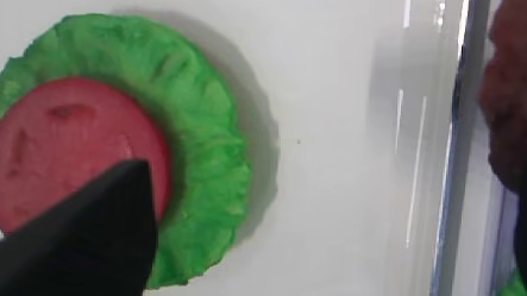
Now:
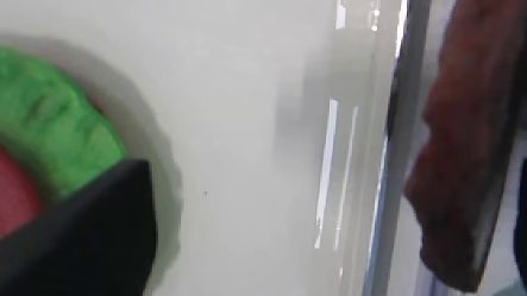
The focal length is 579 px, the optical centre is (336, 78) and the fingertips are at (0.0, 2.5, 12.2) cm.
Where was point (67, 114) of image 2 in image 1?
[187, 70]
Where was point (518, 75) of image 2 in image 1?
out of view
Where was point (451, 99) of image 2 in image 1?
[512, 18]
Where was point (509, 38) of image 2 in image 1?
out of view
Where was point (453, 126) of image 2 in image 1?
[514, 39]
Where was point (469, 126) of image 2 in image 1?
out of view
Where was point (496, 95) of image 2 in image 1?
out of view
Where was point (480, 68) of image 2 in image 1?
out of view
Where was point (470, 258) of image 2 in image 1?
out of view
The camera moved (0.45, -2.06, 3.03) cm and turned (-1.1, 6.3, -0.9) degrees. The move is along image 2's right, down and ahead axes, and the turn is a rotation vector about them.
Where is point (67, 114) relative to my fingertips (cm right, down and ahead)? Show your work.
Match in image 1: (187, 70)
Lens distortion: small
Without the rotation = (187, 70) rotated by (1.1, -6.3, 0.9) degrees = (117, 55)
Parallax in y = 55 - 114 = -59 px
Pixels from centre = 55 - 78 = -23 px
Depth = (focal length × move down - pixels from centre × move ahead) / parallax = (579 × (-2.06) - (-23) × 3.03) / (-59) = (-1192.74 - (-69.69)) / (-59) = -1123.05 / (-59) = 19.0 cm
Right of the camera = (x - centre x) × depth / focal length = (67 - 336) × 19.0 / 579 = -8.8 cm
Down from the camera = (y - centre y) × depth / focal length = (114 - 78) × 19.0 / 579 = 1.2 cm
Offset = (right, down, depth) - fingertips = (-8.8, 1.2, 19.0) - (0.0, 2.5, 12.2) = (-8.8, -1.3, 6.8) cm
Between the fingers? no
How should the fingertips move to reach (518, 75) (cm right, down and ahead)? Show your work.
Match in image 1: out of view, so can't triangulate
Depth ≈ 13.0 cm
Right of the camera = (x - centre x) × depth / focal length = (518 - 336) × 13.0 / 579 = 4.1 cm
Down from the camera = (y - centre y) × depth / focal length = (75 - 78) × 13.0 / 579 = -0.1 cm
Offset = (right, down, depth) - fingertips = (4.1, -0.1, 13.0) - (0.0, 2.5, 12.2) = (4.1, -2.6, 0.8) cm
Between the fingers? no
